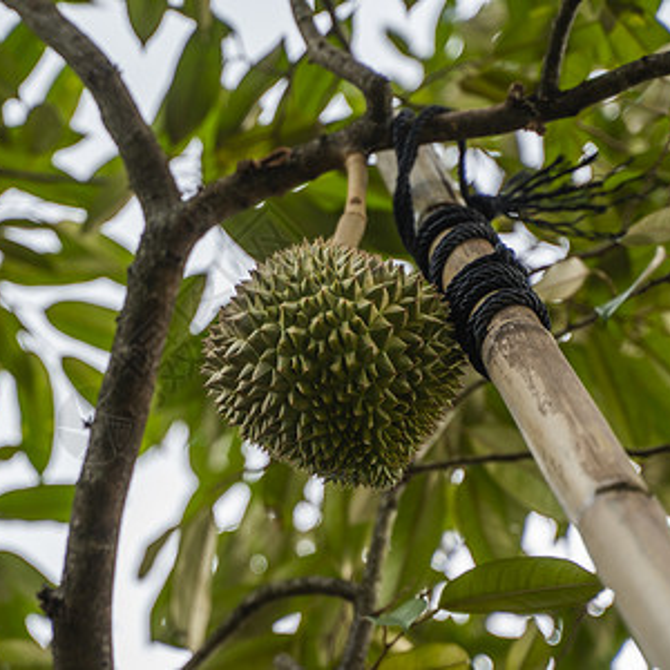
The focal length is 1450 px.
[request] From where the camera sits, does pixel (496, 434) lie nearer than pixel (168, 222)? Write 1 for yes and 0 for no.
[reply] 0
[request] What's the depth to the green leaf seen at (521, 586), in cm? Number only.
[reply] 106.6
[request] What is the distance between the camera and the durian fruit seen at (333, 362), in cm? Number only.
[reply] 102.0
[request] In this picture, how far from the camera is the durian stem seen at (353, 204), in cm? Number only.
[reply] 108.2
[request] What's the distance to pixel (624, 32) from the camera position, in cm? Number only.
[reply] 136.2
[request] How far is pixel (362, 318) from me, looking through this camera, in cm? Number only.
[reply] 102.4
